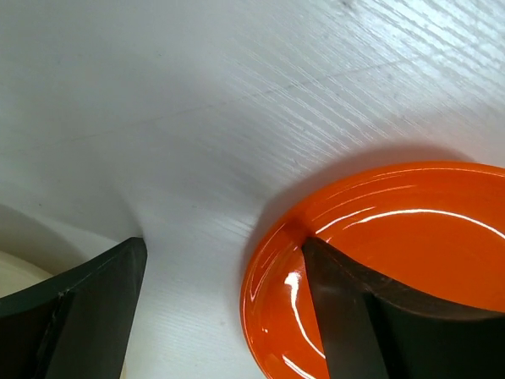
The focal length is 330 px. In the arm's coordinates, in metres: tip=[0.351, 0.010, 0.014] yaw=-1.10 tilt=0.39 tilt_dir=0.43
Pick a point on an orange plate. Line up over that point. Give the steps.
Orange plate: pixel (423, 223)
Going straight down, the gripper lands at: (223, 240)
Gap right in the image ~ 0.086 m
Gap up in the image ~ 0.011 m
Image right, in the arm's axes = (cos(yaw), sin(yaw)) = (cos(-1.10), sin(-1.10)) = (0.454, -0.891)
Image up, in the arm's axes = (-sin(yaw), cos(yaw)) = (0.891, 0.454)
Move = gap right * image right + gap up * image up = 0.086 * (0.454, -0.891) + 0.011 * (0.891, 0.454) = (0.049, -0.072) m
Target = tip + move = (0.351, 0.010) + (0.049, -0.072) = (0.400, -0.062) m
Length of the move = sqrt(0.049**2 + (-0.072)**2) = 0.087 m
Lined up before moving (within 0.02 m)? 0.087 >= 0.02, so no
